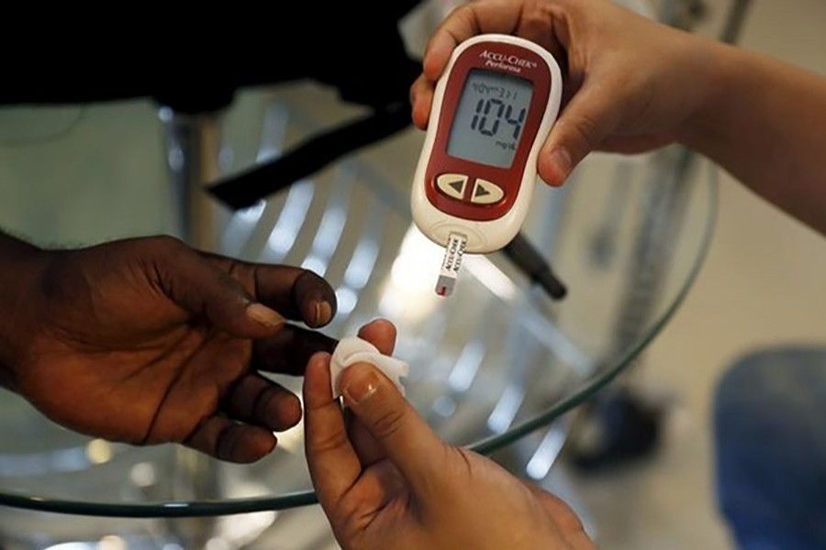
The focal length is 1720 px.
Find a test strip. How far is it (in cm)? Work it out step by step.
Location: (451, 264)
Endpoints: (442, 296), (459, 233)
Apparent size = √((459 − 442)² + (296 − 233)²) = 65 px
Physical size ≈ 2.7 cm
Distance = focal length × physical size ÷ apparent size = 1720 × 2.7 ÷ 65 = 71.4 cm
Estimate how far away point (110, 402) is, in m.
0.75
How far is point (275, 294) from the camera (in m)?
0.75
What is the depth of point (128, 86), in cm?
84.8
